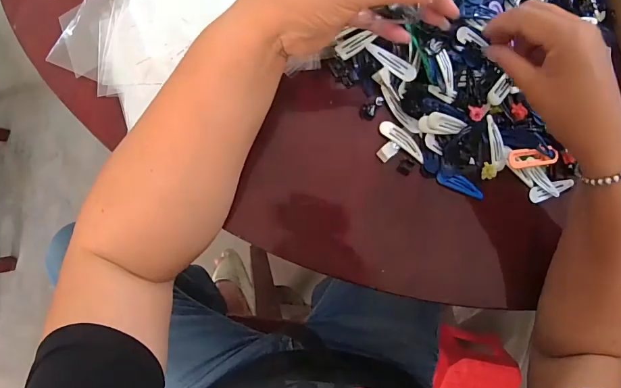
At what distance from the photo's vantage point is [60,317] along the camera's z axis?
0.236m

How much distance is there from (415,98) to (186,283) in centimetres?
61.9

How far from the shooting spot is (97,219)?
0.258m

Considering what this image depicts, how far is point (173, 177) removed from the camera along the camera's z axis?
25.0cm

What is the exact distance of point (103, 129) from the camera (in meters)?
0.321

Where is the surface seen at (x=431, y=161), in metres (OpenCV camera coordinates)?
(0.100, -0.026, 0.333)

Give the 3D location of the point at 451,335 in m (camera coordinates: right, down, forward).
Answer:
(0.404, 0.388, 1.069)

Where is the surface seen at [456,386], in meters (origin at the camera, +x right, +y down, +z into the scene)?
(0.369, 0.456, 0.885)

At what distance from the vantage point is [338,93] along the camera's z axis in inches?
13.18

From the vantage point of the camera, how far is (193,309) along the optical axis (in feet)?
2.054

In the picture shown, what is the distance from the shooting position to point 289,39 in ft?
0.791

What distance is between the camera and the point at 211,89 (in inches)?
9.49

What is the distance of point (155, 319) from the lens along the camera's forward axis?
0.276 metres
